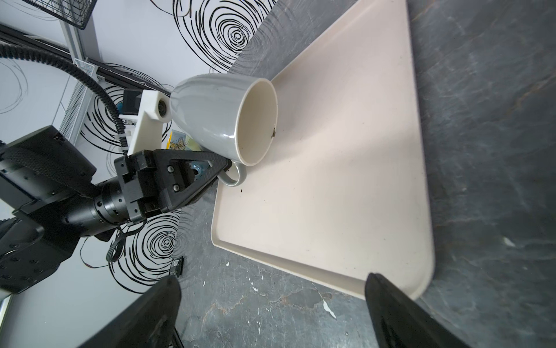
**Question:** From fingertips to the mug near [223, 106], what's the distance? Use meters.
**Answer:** approx. 0.138 meters

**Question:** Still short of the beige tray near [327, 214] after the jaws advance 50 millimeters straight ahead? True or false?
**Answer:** true

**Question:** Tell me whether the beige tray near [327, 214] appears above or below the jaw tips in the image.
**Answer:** above

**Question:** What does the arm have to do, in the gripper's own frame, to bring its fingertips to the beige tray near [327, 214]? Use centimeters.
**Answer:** right: 5.5 centimeters, then down: 3.6 centimeters, then forward: 9.8 centimeters

